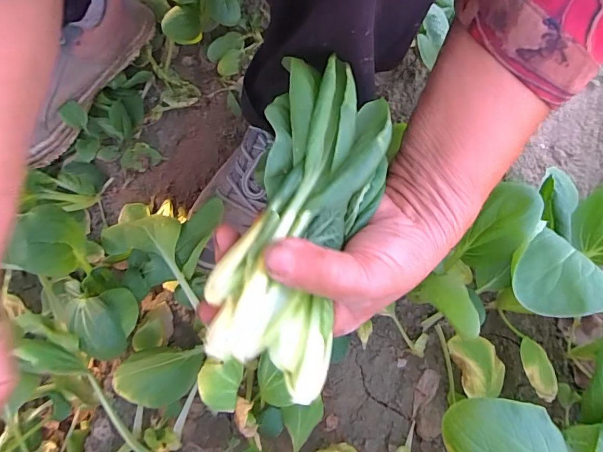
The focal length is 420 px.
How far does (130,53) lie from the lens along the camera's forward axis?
1.526ft

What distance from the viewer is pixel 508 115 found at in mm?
215

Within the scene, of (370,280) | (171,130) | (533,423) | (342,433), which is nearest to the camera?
(370,280)

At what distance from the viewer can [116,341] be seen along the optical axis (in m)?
0.322

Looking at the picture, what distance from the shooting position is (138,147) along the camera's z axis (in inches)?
17.46

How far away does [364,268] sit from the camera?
7.88 inches

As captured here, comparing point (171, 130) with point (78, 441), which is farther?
point (171, 130)

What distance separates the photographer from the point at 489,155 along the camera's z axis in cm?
22.2

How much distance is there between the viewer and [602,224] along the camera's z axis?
29.2 centimetres

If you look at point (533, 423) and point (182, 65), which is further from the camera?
point (182, 65)

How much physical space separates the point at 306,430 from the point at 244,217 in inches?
7.24

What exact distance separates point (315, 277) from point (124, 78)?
405 millimetres

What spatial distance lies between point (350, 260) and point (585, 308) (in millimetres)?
154

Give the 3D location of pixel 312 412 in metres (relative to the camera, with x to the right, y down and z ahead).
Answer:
(0.008, 0.148, 0.328)

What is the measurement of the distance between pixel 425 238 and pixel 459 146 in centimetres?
5.3

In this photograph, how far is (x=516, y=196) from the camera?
10.55 inches

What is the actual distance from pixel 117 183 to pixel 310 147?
0.305 m

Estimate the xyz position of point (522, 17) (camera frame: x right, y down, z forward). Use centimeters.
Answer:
(10.7, -10.1, 20.1)

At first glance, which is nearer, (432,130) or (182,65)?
(432,130)

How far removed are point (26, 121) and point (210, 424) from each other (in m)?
0.282

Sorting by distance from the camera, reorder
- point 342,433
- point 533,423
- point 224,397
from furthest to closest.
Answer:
point 342,433 > point 224,397 > point 533,423

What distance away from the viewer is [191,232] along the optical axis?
0.343 meters

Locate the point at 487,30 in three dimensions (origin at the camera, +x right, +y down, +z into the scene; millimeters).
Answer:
(94, -99, 211)
